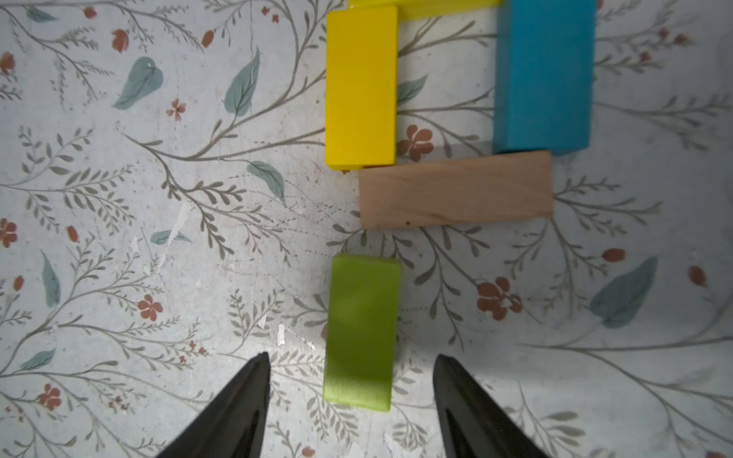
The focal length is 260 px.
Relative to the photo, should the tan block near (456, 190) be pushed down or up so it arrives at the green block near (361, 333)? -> Down
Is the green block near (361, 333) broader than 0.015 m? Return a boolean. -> True
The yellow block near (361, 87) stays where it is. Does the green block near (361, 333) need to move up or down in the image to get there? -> Up
